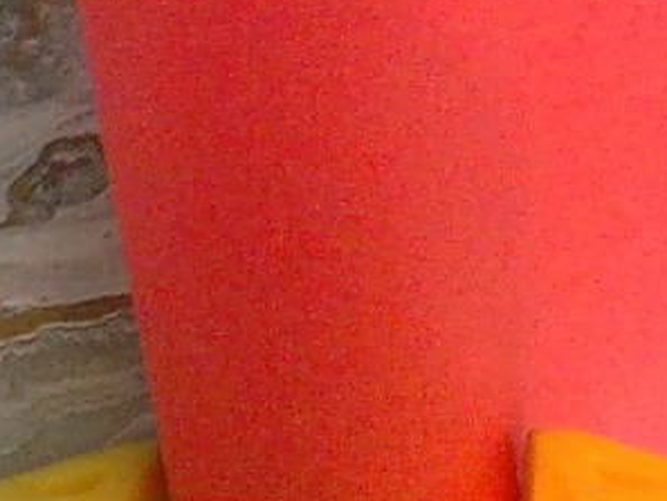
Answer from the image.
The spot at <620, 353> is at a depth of 10.9 cm.
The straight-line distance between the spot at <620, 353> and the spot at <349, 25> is 5.7 cm.
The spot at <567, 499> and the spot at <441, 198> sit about 2.9 cm from each other.
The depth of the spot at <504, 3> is 8.3 cm.
